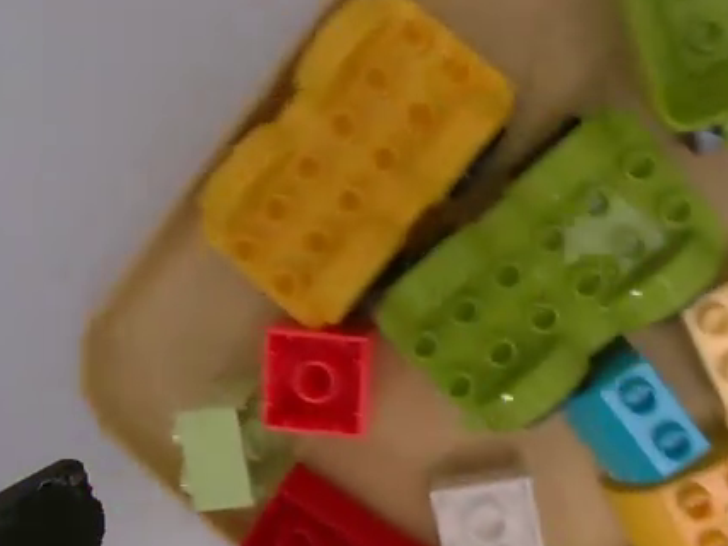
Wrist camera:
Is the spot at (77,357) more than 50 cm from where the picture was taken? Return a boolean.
False
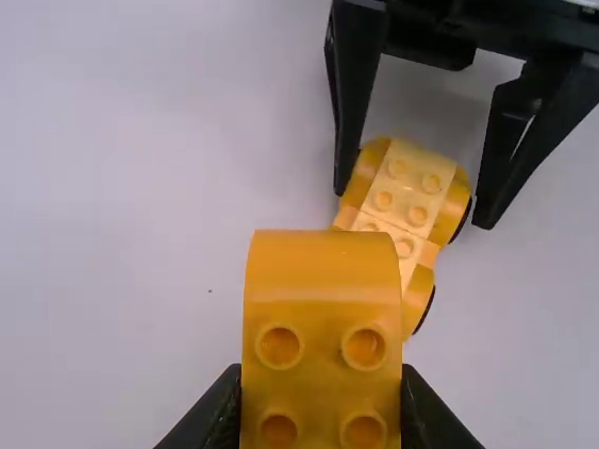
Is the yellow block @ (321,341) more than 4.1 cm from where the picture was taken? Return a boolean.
True
